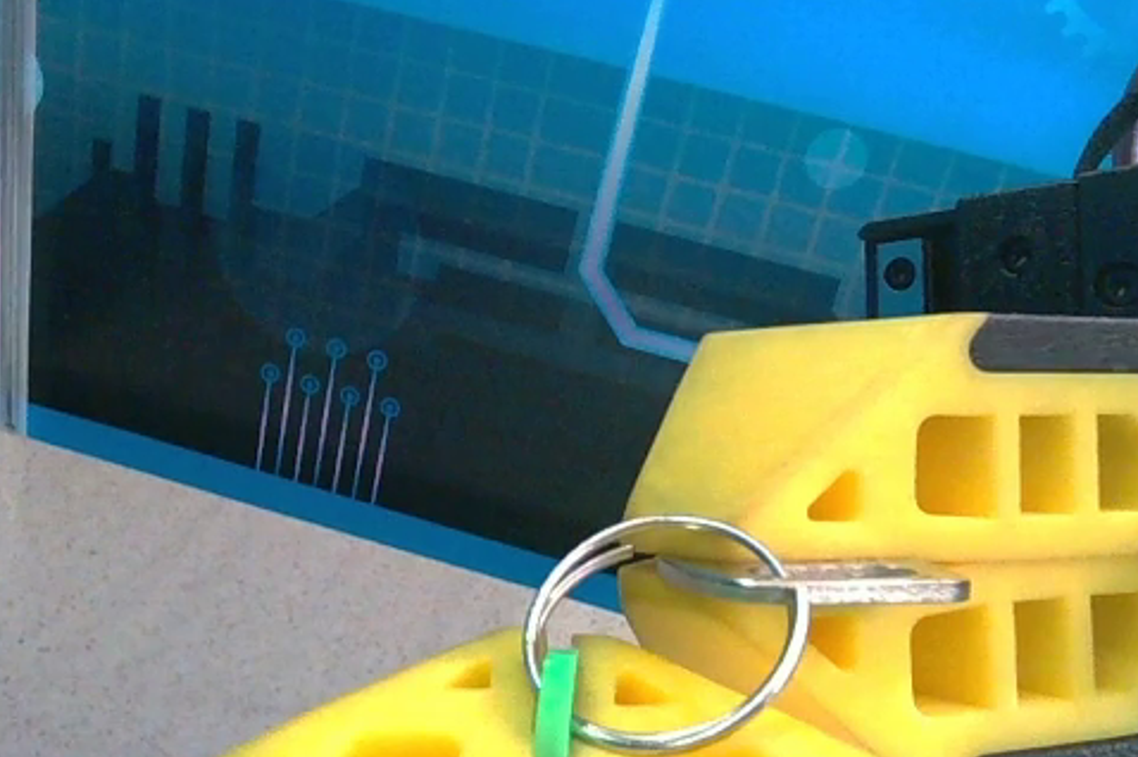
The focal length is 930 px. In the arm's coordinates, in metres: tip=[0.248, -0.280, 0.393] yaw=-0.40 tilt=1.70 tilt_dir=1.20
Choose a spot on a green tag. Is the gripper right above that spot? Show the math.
Green tag: pixel (558, 672)
Going straight down, the gripper lands at: (552, 689)
Error right in the image: about -0.002 m
Error up in the image: about -0.013 m
Image right, in the arm's axes = (cos(yaw), sin(yaw)) = (cos(-0.40), sin(-0.40)) = (0.921, -0.389)
Image up, in the arm's axes = (-sin(yaw), cos(yaw)) = (0.389, 0.921)
Move = error right * image right + error up * image up = -0.002 * (0.921, -0.389) + (-0.013) * (0.389, 0.921) = (-0.007, -0.011) m
Target = tip + move = (0.248, -0.280) + (-0.007, -0.011) = (0.241, -0.291) m
Length of the move = sqrt((-0.007)^2 + (-0.011)^2) = 0.013 m
Lined up (within 0.02 m)? 0.013 < 0.02, so yes
